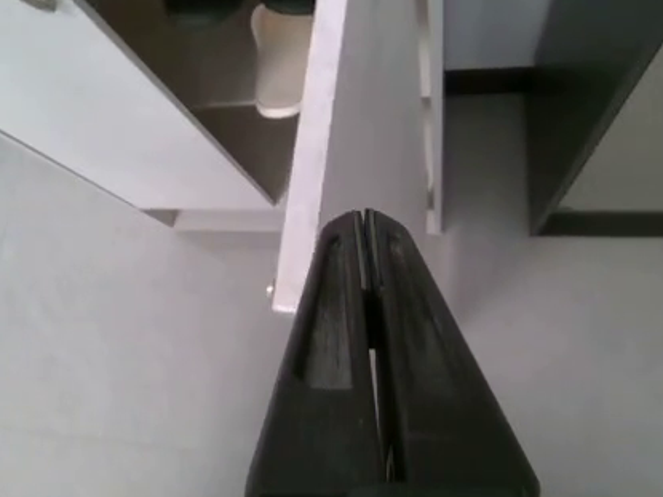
The actual distance between pixel (294, 56) and pixel (285, 144) is close to 27cm.
The actual distance between pixel (294, 79) and pixel (280, 154) is close to 27cm.
Comparing pixel (294, 56) with pixel (95, 178), the object at greater depth is pixel (95, 178).
